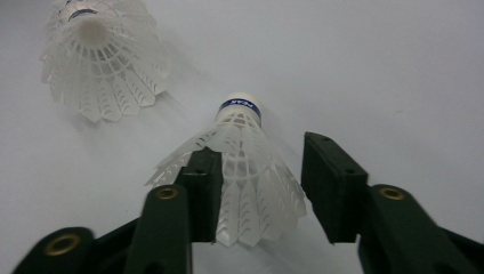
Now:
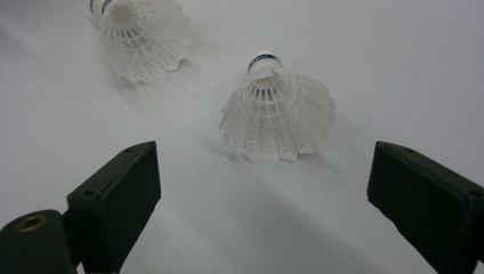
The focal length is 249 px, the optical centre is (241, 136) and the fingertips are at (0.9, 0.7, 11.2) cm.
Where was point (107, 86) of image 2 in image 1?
[65, 119]
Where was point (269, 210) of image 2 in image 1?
out of view
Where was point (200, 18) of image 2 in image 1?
[191, 39]
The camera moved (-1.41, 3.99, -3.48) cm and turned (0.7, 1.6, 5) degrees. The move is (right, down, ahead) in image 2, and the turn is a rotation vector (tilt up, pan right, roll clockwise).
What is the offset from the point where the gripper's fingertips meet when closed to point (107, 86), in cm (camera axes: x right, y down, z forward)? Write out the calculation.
Same point in image 1: (65, 119)
Lens distortion: small
Corrected for the turn = (65, 119) rotated by (-0.7, -1.6, -5) degrees = (54, 138)
Disparity in x = 54 - 107 = -53 px
Pixels from centre = 54 - 241 = -187 px
Depth = (focal length * move right - pixels from centre * move ahead) / disparity = (249 * (-1.41) - (-187) * (-3.48)) / (-53) = (-351.09 - 650.76) / (-53) = -1001.85 / (-53) = 18.9 cm
Right of the camera = (x - centre x) * depth / focal length = (107 - 241) * 18.9 / 249 = -10.2 cm
Down from the camera = (y - centre y) * depth / focal length = (86 - 136) * 18.9 / 249 = -3.8 cm
From the fingertips = (right, down, depth) - fingertips = (-10.2, -3.8, 18.9) - (0.9, 0.7, 11.2) = (-11.1, -4.5, 7.7) cm
Between the fingers? no
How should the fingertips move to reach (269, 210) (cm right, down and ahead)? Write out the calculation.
Same point in image 1: out of view, so can't triangulate
Estimated depth ≈ 14.3 cm
Right of the camera = (x - centre x) * depth / focal length = (269 - 241) * 14.3 / 249 = 1.6 cm
Down from the camera = (y - centre y) * depth / focal length = (210 - 136) * 14.3 / 249 = 4.2 cm
From the fingertips = (right, down, depth) - fingertips = (1.6, 4.2, 14.3) - (0.9, 0.7, 11.2) = (0.7, 3.5, 3.1) cm
Between the fingers? no
